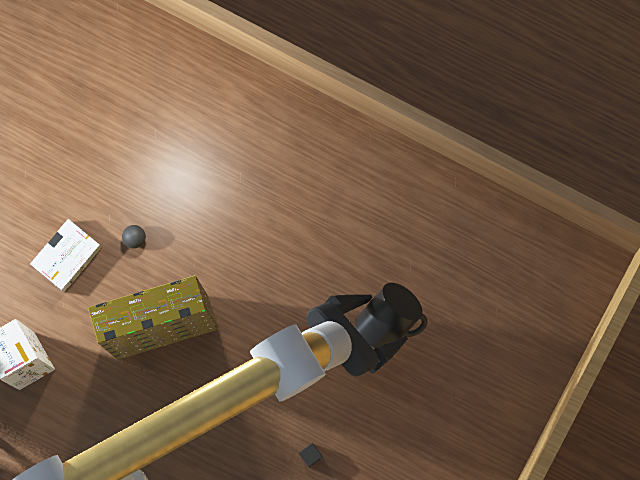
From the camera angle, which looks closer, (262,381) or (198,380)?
(262,381)

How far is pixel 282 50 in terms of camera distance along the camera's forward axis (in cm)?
404.3

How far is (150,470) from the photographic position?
4.124 metres

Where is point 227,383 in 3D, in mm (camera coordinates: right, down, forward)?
(-135, 210, 3623)

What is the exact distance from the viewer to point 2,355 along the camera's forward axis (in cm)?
394.5

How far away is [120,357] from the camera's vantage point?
4.131 metres

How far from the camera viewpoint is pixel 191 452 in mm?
4126

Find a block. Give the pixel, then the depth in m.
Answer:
(310, 455), 4.091 m

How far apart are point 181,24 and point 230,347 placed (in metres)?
0.560

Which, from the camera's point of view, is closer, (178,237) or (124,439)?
(124,439)

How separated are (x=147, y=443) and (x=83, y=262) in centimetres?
64.5

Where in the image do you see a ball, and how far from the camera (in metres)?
(133, 236), 4.139 metres

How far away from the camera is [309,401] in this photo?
13.559 ft

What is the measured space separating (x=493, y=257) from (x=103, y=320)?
697mm

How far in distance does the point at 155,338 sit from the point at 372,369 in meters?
0.412

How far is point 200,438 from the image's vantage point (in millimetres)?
4129

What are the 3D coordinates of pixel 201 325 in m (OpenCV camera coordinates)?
(-0.193, 0.139, 4.033)

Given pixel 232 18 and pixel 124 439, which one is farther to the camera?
pixel 232 18

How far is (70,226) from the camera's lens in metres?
4.150
